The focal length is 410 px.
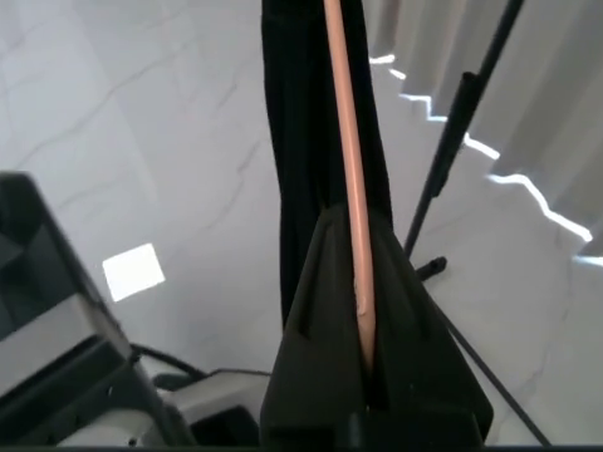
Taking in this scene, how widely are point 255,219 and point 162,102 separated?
0.719 metres

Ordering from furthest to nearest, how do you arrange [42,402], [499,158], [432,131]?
[432,131], [499,158], [42,402]

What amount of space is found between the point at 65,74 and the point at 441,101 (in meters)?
1.582

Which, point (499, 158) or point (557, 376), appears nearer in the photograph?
point (557, 376)

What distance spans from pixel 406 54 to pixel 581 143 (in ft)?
2.571

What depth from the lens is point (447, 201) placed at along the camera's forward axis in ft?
4.581

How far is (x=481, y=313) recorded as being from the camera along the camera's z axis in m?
1.167

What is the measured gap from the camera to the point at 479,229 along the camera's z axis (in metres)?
1.329

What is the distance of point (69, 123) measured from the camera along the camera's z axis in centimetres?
159.7

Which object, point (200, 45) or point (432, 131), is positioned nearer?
point (432, 131)

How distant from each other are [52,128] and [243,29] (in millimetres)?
994

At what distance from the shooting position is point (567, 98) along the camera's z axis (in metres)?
1.129

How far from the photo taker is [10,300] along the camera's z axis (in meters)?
0.402

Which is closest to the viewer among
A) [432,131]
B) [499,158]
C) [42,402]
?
[42,402]

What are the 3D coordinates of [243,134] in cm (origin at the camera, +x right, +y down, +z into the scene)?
(-22.6, -35.4, 159.5)

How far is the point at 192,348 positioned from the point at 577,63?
1.288 m

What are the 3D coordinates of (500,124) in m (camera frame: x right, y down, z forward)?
(0.692, -0.351, 1.385)

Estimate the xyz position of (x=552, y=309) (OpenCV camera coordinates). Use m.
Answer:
(0.739, 0.247, 1.166)

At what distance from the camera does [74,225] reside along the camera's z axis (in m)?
1.327

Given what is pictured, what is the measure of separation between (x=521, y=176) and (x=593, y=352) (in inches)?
23.93

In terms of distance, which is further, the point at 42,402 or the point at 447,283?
the point at 447,283

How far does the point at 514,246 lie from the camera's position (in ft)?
4.221

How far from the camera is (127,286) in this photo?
3.949 ft
